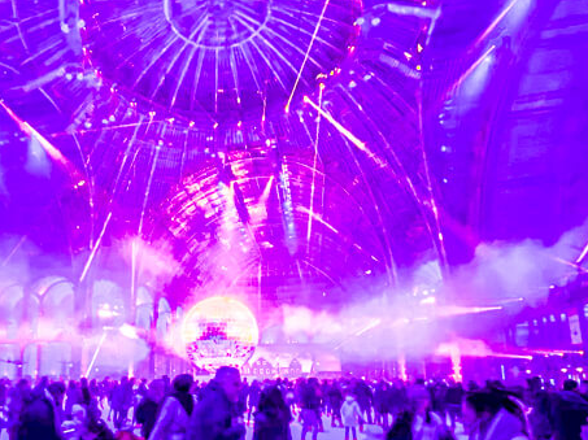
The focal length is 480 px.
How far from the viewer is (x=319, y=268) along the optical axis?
4094 centimetres

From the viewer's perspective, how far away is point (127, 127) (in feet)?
74.4

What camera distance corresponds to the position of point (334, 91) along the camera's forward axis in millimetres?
21939

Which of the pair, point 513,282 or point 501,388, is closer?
point 501,388

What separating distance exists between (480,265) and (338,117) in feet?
29.7

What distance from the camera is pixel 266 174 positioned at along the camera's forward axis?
2910 centimetres

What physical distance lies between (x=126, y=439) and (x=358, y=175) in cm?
2238

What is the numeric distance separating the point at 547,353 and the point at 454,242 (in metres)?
7.05

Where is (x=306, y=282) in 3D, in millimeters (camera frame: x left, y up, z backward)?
(-851, -5393, -41250)

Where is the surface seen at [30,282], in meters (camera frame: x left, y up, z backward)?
(15.32, -3.57, -25.56)

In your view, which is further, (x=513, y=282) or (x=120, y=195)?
(x=120, y=195)

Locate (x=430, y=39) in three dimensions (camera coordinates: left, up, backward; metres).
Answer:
(-4.33, 5.93, -18.03)

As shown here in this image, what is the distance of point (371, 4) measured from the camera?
58.5ft

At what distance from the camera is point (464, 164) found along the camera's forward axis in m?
21.5

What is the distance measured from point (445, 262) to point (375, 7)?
11.3 m

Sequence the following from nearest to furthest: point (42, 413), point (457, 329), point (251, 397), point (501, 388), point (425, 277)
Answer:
point (501, 388) < point (42, 413) < point (251, 397) < point (457, 329) < point (425, 277)

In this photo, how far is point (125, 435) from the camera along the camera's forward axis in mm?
6431

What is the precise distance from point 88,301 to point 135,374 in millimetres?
6033

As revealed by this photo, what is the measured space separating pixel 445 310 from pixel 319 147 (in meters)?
10.3

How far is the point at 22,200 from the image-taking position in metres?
24.8

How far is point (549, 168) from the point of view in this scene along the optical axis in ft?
65.8

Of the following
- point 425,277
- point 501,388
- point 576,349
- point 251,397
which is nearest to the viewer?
point 501,388

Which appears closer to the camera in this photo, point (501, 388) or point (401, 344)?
point (501, 388)
